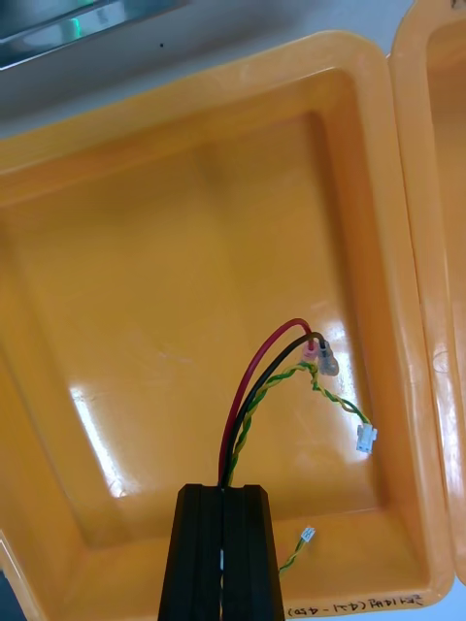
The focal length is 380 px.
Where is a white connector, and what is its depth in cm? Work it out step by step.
Position in the image: (366, 434)
Edge pixels: (358, 437), (375, 439)
Size in pixels = √((375 − 358)² + (439 − 437)²) = 17 px
Real size ≈ 1.3 cm
Distance from the camera = focal length × real size / size in pixels = 380 × 1.3 / 17 = 29.1 cm
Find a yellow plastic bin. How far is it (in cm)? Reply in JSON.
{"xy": [135, 278], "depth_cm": 27.4}
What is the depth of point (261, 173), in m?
0.246
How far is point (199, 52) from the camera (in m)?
0.230
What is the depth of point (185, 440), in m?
0.309
